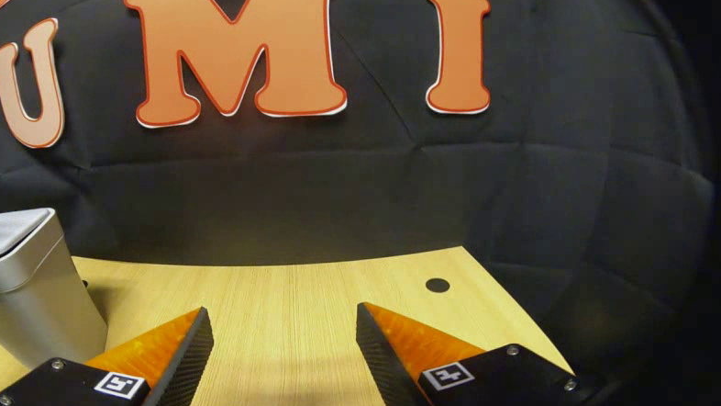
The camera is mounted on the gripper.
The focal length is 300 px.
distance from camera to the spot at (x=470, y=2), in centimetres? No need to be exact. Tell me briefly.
Measured from the camera, the spot at (x=470, y=2) is 45 cm away.

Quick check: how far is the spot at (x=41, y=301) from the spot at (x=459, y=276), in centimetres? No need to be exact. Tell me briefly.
The real-world distance between the spot at (x=41, y=301) and the spot at (x=459, y=276) is approximately 80 cm.

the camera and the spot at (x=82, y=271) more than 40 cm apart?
Yes

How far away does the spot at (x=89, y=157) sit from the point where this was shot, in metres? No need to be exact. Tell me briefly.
The distance between the lens and the spot at (x=89, y=157) is 0.39 m.

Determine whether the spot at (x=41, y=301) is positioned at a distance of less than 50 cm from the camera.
Yes

